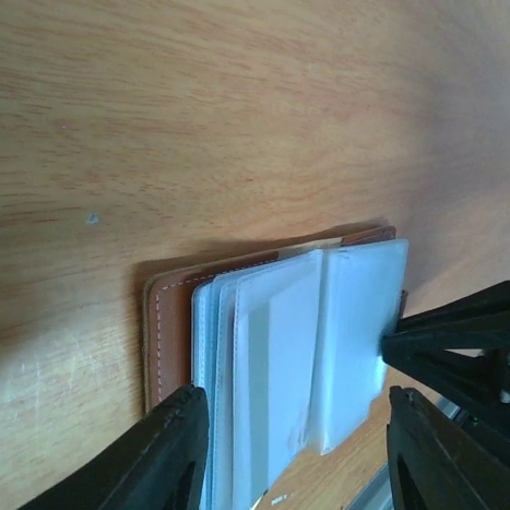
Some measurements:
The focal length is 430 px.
- Find the distance between the whitish card @ (276, 360) and the camera. (Unit: centimeters) Return JSON.
- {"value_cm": 16.0}
- sideways offset the whitish card @ (276, 360) vs gripper
(Unit: centimeters) Return JSON. Count left as positive.
- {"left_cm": 0.8}
